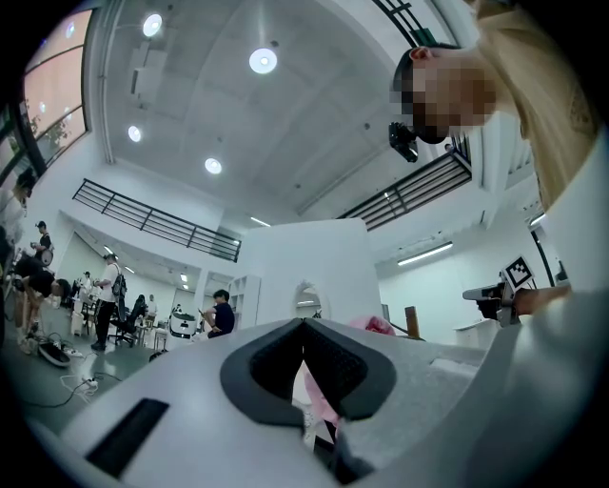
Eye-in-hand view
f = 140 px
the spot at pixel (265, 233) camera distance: 127 inches.
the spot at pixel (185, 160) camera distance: 162 inches.
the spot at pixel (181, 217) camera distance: 164 inches.
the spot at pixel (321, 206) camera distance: 280 inches.
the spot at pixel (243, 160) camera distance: 190 inches.
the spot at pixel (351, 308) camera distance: 43 inches.
